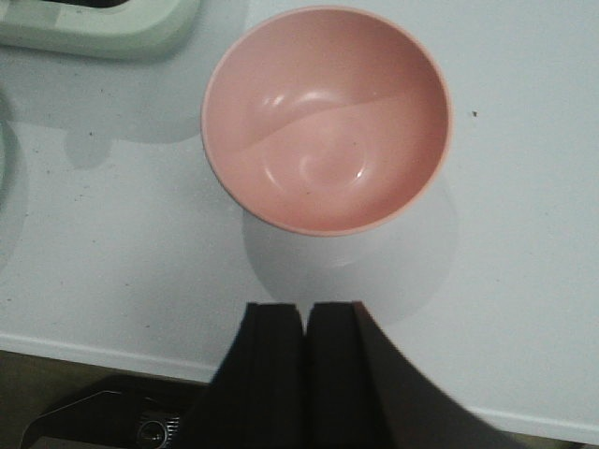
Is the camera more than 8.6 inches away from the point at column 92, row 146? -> Yes
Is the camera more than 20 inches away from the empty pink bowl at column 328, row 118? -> No
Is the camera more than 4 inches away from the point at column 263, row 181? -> Yes
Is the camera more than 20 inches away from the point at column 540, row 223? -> No
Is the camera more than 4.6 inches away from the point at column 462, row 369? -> Yes
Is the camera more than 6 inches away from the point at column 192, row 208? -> Yes
